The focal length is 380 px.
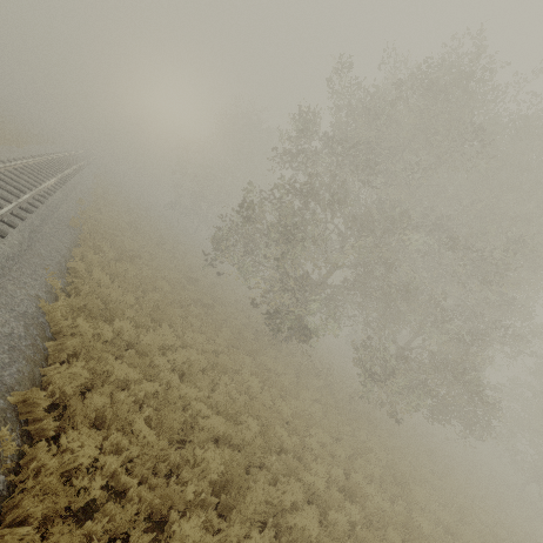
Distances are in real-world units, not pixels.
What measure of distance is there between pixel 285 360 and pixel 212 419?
9.98 m

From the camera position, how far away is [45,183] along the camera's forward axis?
56.5ft

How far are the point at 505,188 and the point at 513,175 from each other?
670 mm

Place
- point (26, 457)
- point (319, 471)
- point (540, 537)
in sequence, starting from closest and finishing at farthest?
1. point (26, 457)
2. point (319, 471)
3. point (540, 537)

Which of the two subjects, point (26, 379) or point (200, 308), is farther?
point (200, 308)

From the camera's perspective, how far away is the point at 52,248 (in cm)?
1137

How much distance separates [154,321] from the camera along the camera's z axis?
1200 cm

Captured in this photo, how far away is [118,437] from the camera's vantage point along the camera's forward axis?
5.96 meters

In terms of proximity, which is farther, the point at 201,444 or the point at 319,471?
the point at 319,471

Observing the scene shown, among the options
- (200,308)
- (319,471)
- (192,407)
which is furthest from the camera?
(200,308)

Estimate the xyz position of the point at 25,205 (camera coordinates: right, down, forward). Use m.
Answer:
(-8.77, -2.33, 13.11)

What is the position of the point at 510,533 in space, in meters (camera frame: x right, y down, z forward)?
(9.64, 10.61, 15.21)

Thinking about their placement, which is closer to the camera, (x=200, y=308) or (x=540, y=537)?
(x=200, y=308)

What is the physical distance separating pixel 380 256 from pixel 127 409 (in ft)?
45.4

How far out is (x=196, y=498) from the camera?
6.09 meters

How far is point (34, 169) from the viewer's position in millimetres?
19691

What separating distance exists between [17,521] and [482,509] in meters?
17.9

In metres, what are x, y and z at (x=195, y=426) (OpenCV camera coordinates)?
(-1.64, 3.32, 7.86)

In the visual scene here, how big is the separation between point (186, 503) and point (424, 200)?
730 inches
